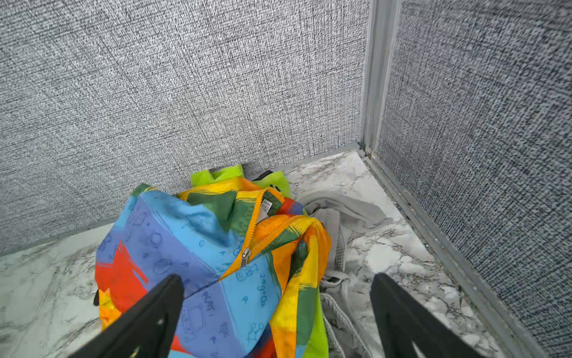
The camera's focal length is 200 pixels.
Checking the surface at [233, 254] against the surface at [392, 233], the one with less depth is the surface at [233, 254].
